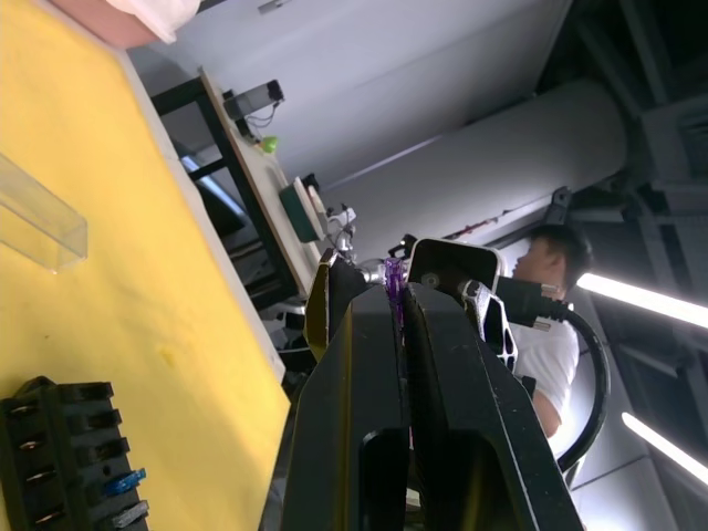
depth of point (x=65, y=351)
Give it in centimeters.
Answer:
24.5
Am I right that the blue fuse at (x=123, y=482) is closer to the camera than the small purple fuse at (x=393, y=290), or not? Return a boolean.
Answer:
false
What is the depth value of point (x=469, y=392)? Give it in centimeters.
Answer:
6.3
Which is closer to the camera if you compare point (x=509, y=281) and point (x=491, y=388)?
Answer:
point (x=491, y=388)
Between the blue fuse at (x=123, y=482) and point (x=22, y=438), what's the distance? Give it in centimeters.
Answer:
4.5
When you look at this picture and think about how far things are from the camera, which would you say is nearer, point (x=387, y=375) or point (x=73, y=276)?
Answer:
point (x=387, y=375)
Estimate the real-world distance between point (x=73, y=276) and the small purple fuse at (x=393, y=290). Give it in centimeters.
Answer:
26.8
